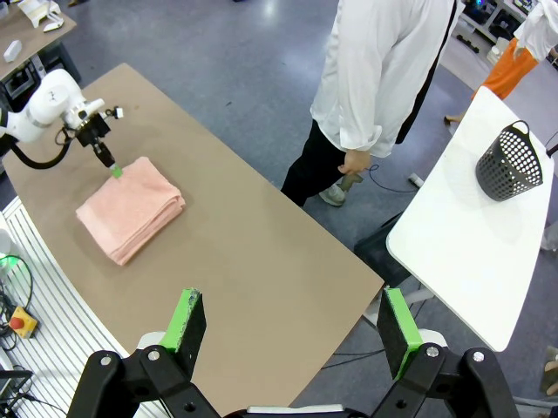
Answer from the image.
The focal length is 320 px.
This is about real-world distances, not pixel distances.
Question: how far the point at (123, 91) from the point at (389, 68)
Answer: 86.4 cm.

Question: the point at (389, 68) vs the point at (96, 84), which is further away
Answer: The point at (96, 84).

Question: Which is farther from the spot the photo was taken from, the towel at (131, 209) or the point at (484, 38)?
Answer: The point at (484, 38).

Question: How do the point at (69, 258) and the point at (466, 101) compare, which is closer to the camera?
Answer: The point at (69, 258).

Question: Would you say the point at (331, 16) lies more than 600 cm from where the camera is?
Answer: Nope.

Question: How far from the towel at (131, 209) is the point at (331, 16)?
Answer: 301.8 cm.

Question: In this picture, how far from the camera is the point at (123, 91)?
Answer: 95.0 cm.

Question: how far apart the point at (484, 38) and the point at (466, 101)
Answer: 194.0 cm.

